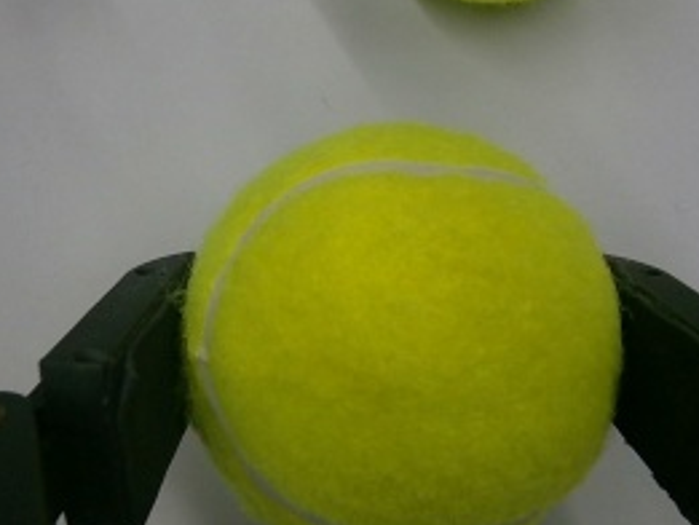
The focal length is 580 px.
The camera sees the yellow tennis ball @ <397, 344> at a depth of 2.7 inches.
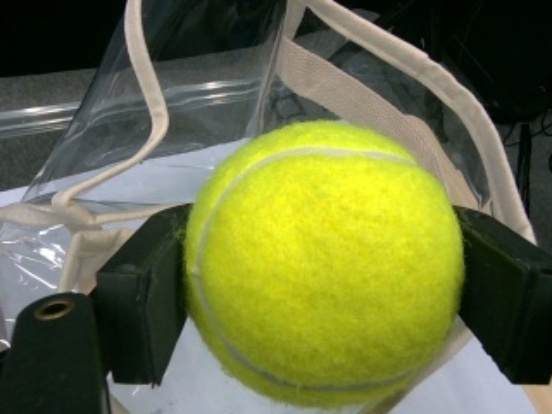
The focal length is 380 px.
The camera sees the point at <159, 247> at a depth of 3.0 inches.
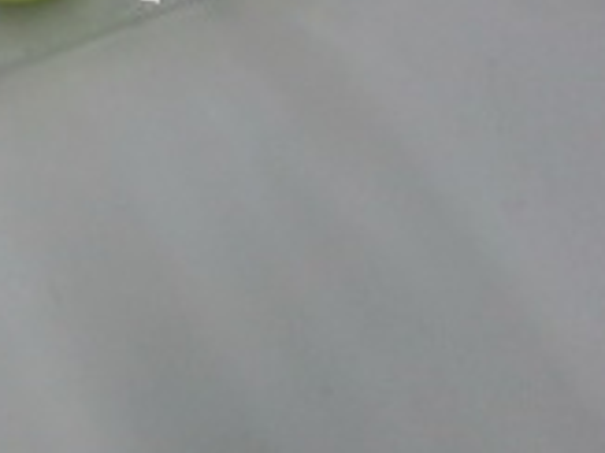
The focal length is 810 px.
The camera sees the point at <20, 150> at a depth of 10.7 inches.
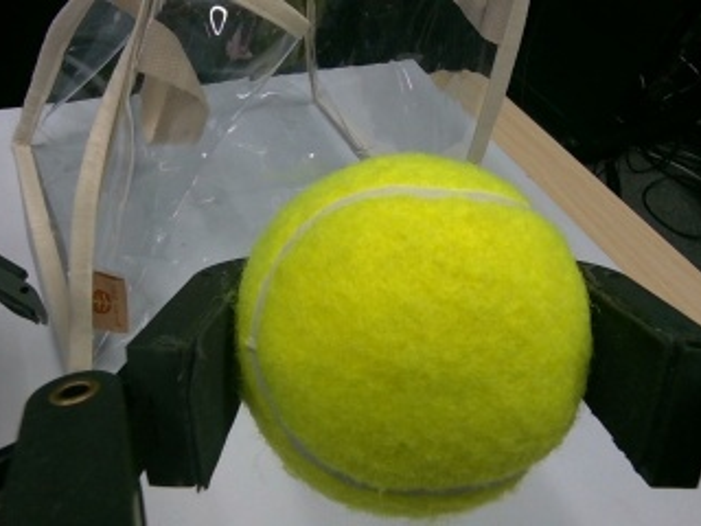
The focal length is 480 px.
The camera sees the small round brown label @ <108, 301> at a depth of 9.6 inches.
